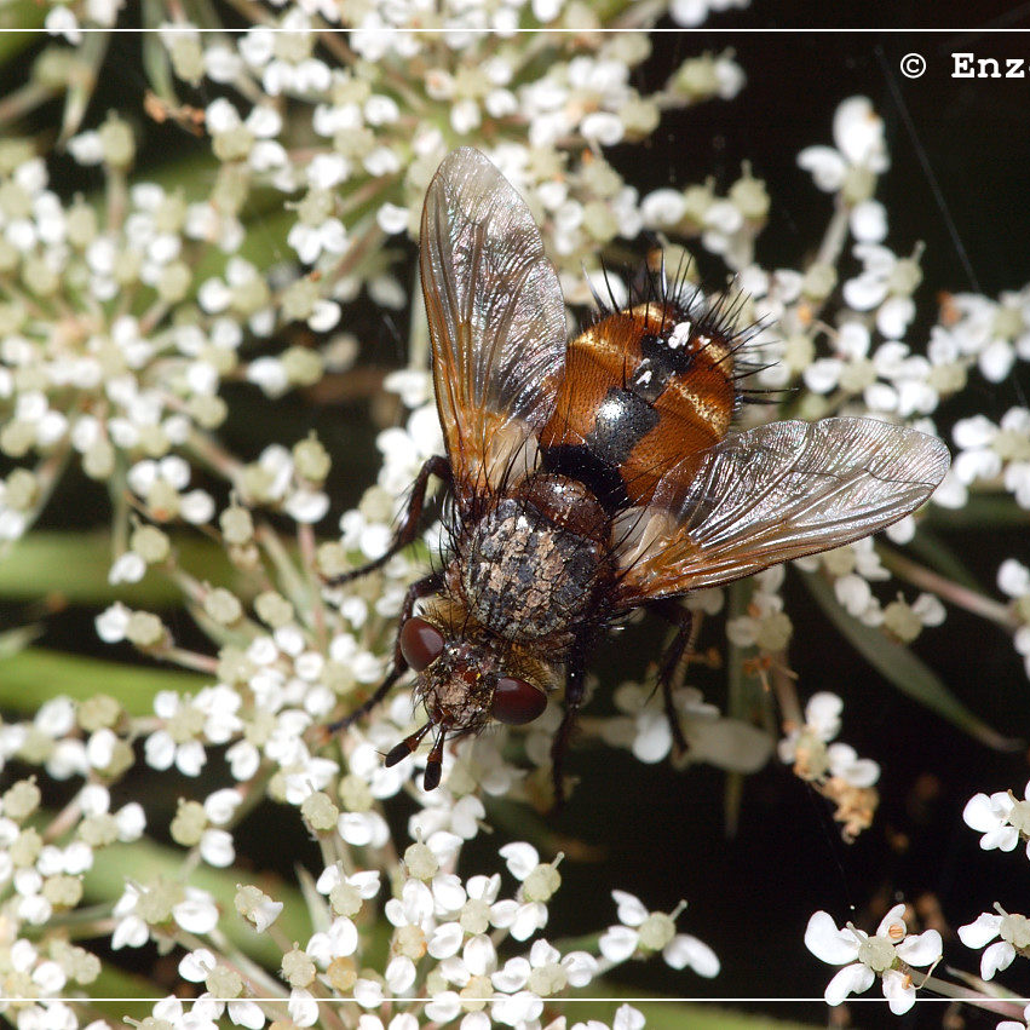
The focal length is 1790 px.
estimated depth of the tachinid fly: 3.9 cm
